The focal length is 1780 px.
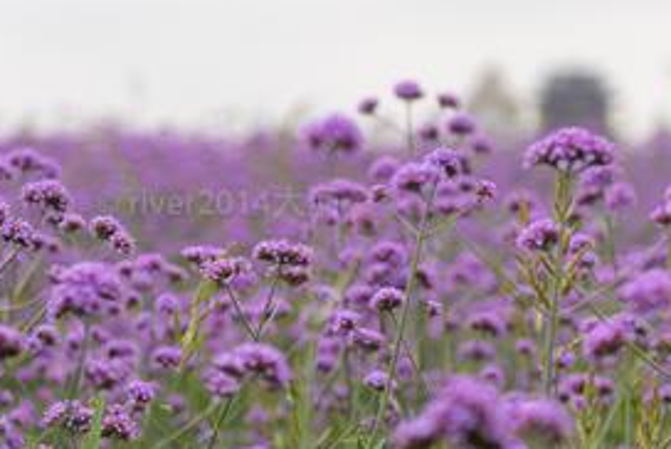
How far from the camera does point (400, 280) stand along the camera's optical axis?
6.76m

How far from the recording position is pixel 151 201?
957cm

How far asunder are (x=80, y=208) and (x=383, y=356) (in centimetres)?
609

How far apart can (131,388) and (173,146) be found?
43.0ft

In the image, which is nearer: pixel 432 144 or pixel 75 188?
pixel 432 144

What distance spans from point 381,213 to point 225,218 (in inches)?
196

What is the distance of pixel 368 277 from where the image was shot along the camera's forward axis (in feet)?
22.4

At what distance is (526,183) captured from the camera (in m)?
16.7

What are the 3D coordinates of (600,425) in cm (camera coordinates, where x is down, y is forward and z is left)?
(64, 576, -85)

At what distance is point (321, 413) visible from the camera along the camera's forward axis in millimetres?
7130

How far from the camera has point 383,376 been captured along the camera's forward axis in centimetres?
566

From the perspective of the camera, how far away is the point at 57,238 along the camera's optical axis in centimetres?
647

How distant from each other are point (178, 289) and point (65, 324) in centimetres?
342

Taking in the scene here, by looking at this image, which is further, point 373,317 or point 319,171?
point 319,171

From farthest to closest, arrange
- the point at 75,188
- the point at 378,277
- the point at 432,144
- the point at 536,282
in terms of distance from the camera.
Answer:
the point at 75,188 > the point at 432,144 > the point at 378,277 > the point at 536,282

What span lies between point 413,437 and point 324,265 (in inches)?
261

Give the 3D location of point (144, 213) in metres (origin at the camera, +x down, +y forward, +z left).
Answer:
(-0.07, 11.20, 1.21)

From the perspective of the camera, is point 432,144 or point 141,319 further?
point 432,144

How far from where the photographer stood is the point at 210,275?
15.6ft

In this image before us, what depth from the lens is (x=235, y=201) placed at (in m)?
11.2

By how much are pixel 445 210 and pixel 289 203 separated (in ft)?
4.12

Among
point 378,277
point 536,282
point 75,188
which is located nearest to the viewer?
point 536,282

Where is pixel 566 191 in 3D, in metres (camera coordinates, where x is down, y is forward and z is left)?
(-0.09, 4.82, -0.62)
